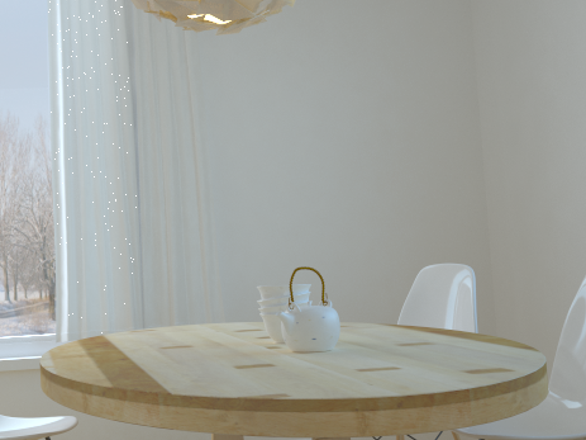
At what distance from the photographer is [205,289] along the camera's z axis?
207 inches

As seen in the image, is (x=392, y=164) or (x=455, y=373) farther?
(x=392, y=164)

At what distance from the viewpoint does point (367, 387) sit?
2.10 metres

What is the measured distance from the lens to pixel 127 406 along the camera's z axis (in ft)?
7.29

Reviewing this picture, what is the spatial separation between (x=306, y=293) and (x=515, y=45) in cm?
257

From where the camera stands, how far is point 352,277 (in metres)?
5.51

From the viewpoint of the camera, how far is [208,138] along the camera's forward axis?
5303 mm

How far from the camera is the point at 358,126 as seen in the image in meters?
5.55

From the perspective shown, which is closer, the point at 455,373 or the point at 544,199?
the point at 455,373

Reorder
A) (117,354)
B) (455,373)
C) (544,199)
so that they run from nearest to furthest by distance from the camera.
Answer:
(455,373) → (117,354) → (544,199)

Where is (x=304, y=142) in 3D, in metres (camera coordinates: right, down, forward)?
(0.05, -0.38, 5.48)

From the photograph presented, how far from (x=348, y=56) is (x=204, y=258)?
1.23 metres

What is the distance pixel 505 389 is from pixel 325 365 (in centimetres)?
49

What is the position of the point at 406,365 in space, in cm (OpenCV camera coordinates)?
(24, 31, 243)

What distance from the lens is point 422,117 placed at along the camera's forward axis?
563cm

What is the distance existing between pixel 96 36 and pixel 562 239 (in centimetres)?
227

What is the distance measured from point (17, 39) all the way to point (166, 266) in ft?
4.30

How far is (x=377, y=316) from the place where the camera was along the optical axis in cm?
554

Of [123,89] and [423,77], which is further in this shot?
[423,77]

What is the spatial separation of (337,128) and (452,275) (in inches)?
64.7

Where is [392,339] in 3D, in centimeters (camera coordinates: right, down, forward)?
(27, 32, 310)

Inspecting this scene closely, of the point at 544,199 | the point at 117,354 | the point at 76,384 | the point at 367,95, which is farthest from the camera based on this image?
the point at 367,95

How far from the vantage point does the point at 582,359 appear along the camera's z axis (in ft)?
10.9
